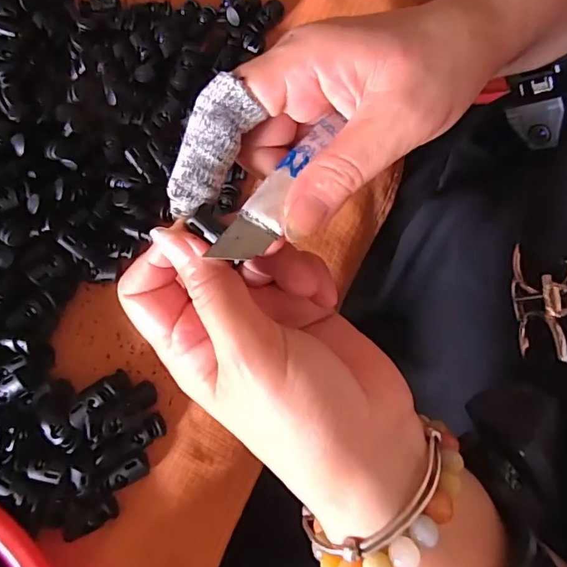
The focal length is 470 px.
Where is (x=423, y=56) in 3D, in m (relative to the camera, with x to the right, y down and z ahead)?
(0.049, -0.080, 0.158)

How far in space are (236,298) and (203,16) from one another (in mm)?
227

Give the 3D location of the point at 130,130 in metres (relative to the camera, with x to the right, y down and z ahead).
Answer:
(-0.095, -0.095, 0.276)

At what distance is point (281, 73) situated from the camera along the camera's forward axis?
16.0cm

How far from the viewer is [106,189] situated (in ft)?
0.883

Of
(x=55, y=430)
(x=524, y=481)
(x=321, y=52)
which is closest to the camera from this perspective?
(x=321, y=52)

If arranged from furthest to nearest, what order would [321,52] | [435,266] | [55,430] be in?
[435,266] > [55,430] > [321,52]

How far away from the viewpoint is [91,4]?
0.293m

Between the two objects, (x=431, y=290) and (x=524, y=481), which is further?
(x=431, y=290)

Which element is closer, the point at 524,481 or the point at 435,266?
the point at 524,481

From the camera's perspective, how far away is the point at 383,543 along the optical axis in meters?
0.174

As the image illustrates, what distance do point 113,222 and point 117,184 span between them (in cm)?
2.3

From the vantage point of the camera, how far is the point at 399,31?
0.524 ft

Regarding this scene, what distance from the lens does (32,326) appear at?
0.259m

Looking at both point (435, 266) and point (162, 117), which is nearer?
point (162, 117)

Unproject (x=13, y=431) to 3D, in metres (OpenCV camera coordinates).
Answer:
(-0.138, 0.073, 0.246)

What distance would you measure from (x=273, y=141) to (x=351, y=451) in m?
0.117

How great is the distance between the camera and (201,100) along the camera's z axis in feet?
0.549

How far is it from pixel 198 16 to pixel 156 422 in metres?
0.256

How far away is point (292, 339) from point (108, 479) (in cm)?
15.4

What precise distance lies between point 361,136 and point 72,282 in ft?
0.630

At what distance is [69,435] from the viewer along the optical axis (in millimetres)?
255

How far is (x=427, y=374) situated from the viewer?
0.303 metres
